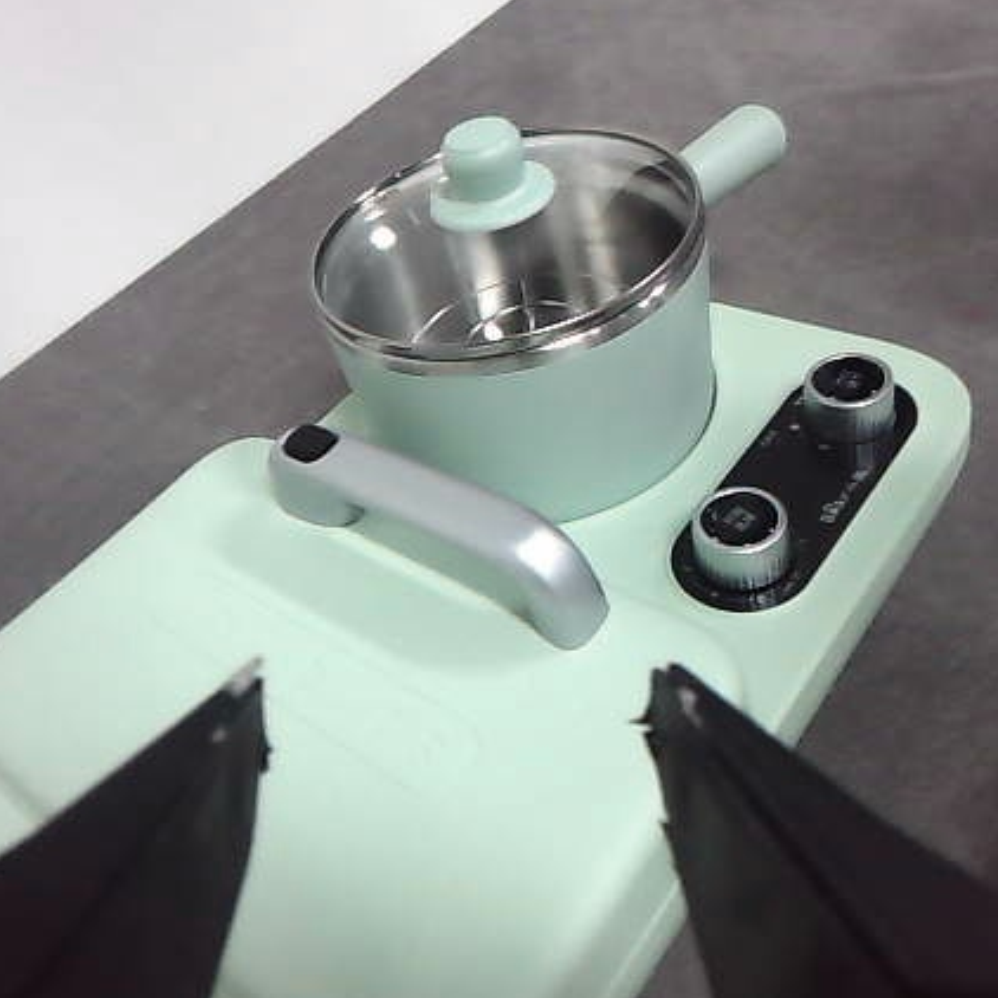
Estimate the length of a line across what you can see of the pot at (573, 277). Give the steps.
Actual size ≈ 16.7 cm
Edges: (335, 222), (708, 327)
Apparent size = √((708 − 335)² + (327 − 222)²) = 387 px
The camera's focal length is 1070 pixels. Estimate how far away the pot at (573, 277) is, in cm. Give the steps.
Distance from the camera = focal length × actual size ÷ apparent size = 1070 × 16.7 ÷ 387 = 46.2 cm
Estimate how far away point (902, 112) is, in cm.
69.1
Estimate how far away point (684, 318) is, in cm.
40.2
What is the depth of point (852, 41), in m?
0.778
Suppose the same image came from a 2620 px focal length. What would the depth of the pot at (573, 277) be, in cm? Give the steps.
Distance from the camera = focal length × actual size ÷ apparent size = 2620 × 16.7 ÷ 387 = 113.1 cm
